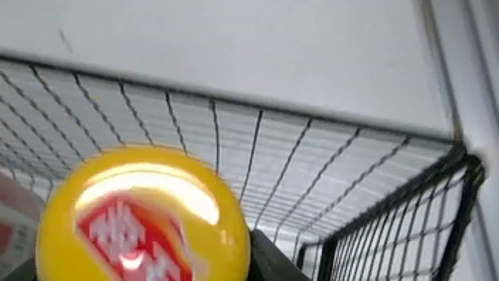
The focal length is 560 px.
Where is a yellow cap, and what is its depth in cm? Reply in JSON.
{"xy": [143, 232], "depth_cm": 10.5}
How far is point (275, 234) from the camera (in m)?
0.376
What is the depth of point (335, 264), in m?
0.356
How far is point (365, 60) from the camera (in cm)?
40.2
